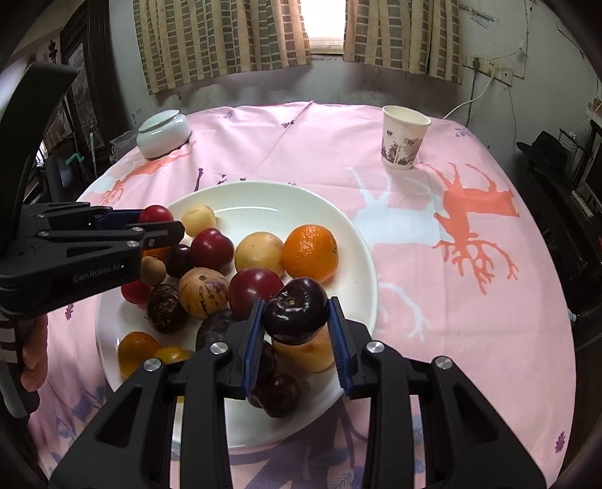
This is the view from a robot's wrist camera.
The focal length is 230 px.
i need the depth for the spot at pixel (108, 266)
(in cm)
7.4cm
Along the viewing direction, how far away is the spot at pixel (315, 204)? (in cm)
22.5cm
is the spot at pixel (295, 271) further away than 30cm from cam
no
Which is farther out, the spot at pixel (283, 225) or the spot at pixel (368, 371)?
the spot at pixel (283, 225)
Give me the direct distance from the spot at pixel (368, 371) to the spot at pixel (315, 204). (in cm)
17.9cm
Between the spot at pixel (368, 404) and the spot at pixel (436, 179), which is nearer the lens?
the spot at pixel (368, 404)
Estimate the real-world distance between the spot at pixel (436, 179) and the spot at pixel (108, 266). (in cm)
35.7cm
